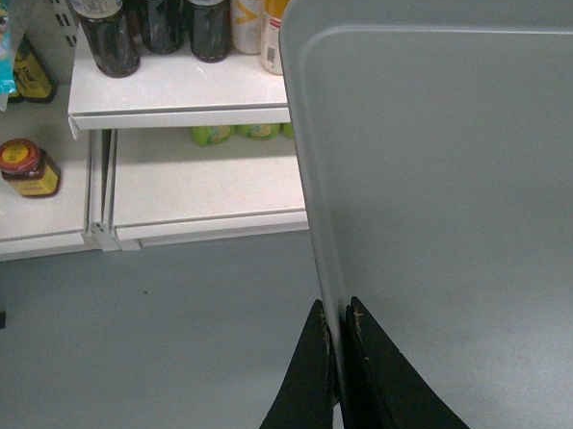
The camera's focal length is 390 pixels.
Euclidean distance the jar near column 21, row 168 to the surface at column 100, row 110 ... 24.5 centimetres
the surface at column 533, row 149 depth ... 13.3 centimetres
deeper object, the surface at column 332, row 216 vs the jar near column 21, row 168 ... The jar near column 21, row 168
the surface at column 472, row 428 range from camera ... 9.2 centimetres
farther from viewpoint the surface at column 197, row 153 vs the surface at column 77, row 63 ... The surface at column 197, row 153
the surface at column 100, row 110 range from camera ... 59.4 centimetres
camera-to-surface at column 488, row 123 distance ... 13.6 centimetres
